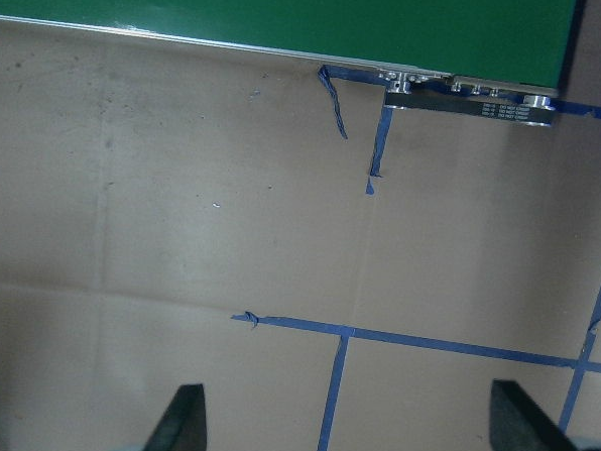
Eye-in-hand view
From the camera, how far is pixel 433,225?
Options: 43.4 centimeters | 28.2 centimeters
43.4 centimeters
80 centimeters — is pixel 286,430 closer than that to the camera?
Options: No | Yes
Yes
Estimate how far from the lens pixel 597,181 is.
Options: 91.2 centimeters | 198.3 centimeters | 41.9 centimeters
41.9 centimeters
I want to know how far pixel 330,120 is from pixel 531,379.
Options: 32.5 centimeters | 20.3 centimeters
32.5 centimeters
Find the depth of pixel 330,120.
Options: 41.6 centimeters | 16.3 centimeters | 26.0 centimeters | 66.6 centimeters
41.6 centimeters
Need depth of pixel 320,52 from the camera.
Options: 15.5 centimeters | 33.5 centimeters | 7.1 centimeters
33.5 centimeters
